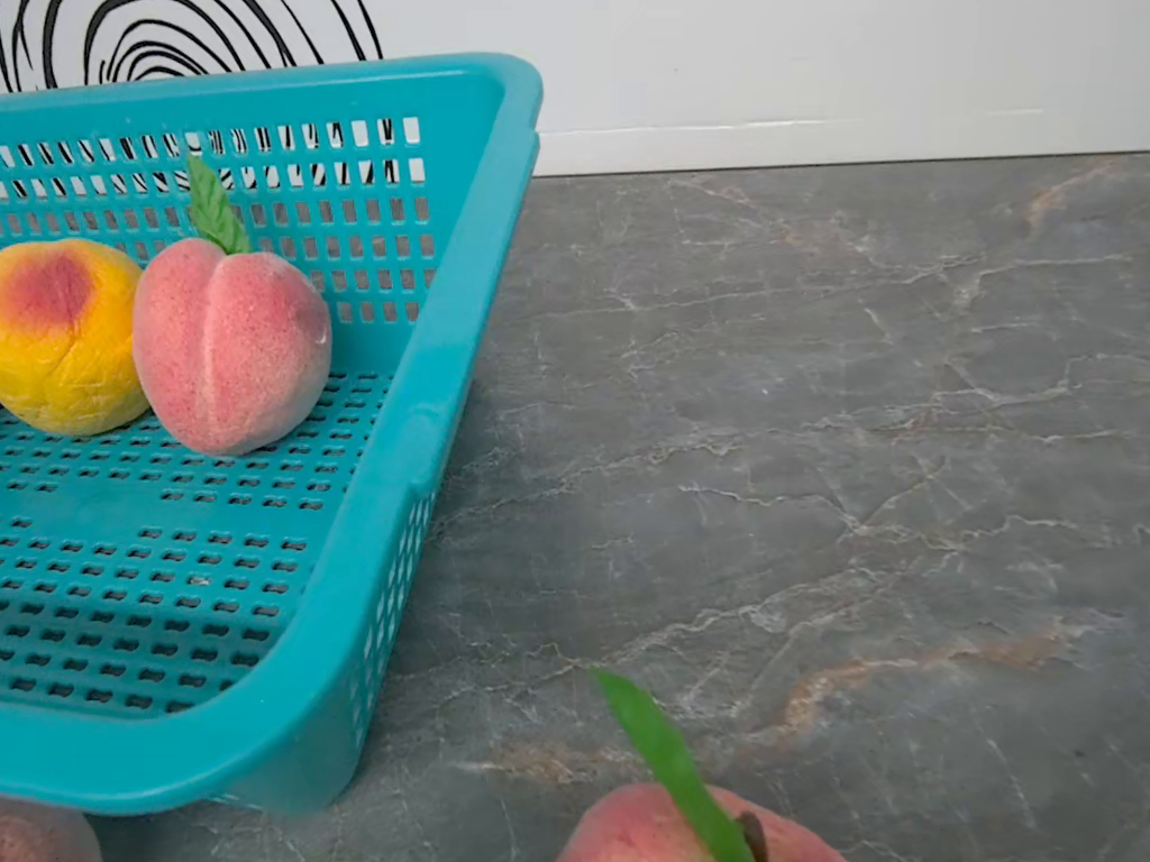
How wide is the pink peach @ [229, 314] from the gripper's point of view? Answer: approximately 6.8 centimetres
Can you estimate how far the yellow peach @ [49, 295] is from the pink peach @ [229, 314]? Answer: approximately 7.9 centimetres
